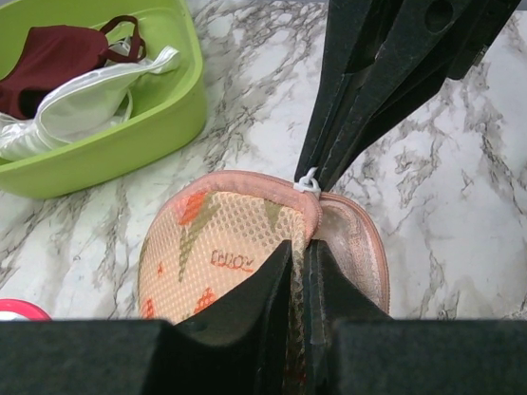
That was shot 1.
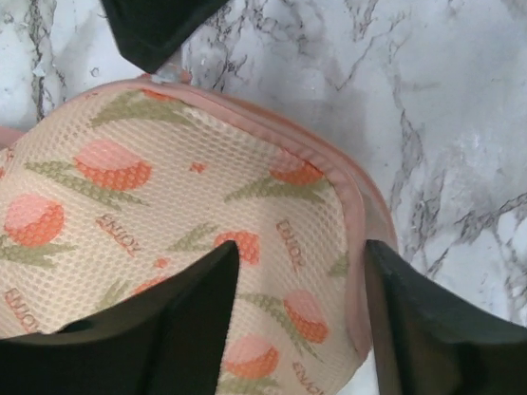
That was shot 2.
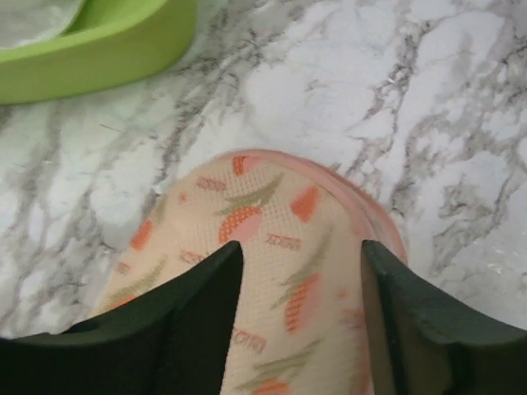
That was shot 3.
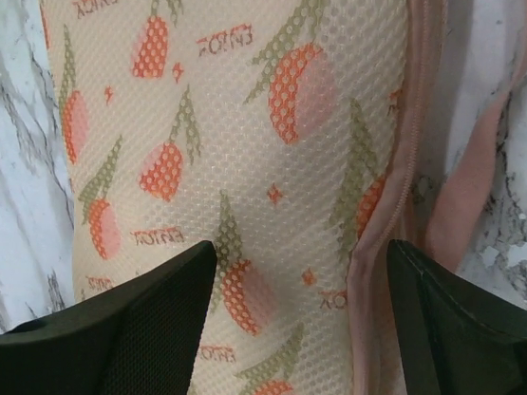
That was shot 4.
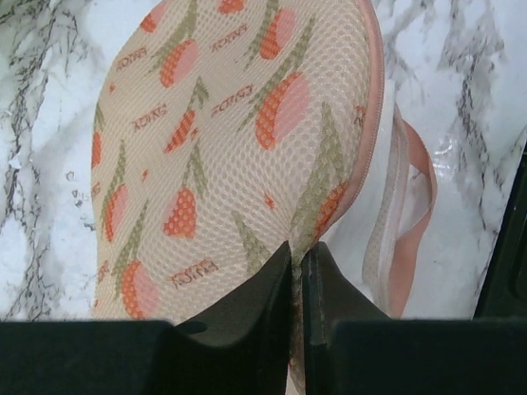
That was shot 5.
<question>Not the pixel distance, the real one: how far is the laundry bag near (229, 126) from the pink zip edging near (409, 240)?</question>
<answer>Around 14.7 cm.</answer>
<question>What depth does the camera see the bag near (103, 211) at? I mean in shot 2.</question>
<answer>About 17.3 cm.</answer>
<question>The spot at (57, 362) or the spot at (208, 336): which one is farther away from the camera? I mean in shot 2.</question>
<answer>The spot at (208, 336) lies farther out.</answer>
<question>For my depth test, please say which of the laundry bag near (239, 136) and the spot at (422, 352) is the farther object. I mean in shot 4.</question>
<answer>The laundry bag near (239, 136) is more distant.</answer>
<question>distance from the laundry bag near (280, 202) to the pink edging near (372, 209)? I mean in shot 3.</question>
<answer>It comes to 6.5 cm.</answer>
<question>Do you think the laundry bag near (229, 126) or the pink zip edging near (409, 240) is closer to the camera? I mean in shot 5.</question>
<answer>Going with the laundry bag.</answer>
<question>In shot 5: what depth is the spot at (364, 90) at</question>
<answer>Close to 12.8 cm.</answer>
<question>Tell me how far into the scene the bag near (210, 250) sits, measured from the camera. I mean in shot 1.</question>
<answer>Roughly 17.6 cm from the viewpoint.</answer>
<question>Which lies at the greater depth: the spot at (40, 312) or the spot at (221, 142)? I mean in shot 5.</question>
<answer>The spot at (40, 312) is further away.</answer>
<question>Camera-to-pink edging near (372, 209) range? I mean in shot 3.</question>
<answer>26.2 cm from the camera.</answer>
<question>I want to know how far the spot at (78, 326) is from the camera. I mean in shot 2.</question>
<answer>Its depth is about 8.1 cm.</answer>
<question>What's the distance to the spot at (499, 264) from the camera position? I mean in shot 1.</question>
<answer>Depth: 32.0 cm.</answer>
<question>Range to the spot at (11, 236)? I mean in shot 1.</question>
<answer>Approximately 47.7 cm.</answer>
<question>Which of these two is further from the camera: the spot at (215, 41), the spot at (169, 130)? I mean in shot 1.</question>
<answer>It would be the spot at (215, 41).</answer>
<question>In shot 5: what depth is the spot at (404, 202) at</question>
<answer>That's 25.5 cm.</answer>
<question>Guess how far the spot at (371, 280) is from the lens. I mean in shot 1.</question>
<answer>13.7 cm, roughly.</answer>
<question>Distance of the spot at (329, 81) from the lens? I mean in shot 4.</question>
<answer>That's 12.0 cm.</answer>
